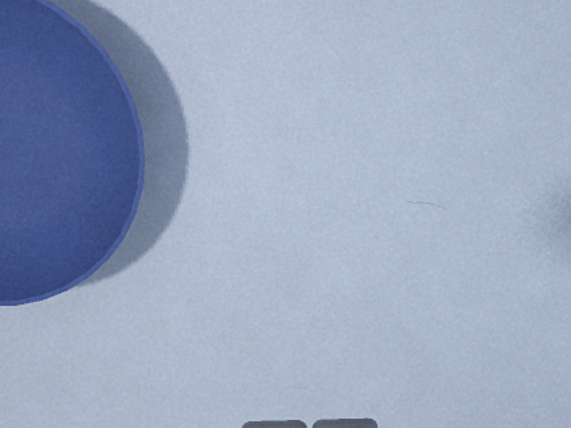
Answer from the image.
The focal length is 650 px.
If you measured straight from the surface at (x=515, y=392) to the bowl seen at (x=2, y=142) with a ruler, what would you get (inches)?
14 inches
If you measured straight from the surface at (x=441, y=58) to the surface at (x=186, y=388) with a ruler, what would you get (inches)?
10 inches
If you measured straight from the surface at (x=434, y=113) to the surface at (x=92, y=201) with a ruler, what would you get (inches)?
8 inches
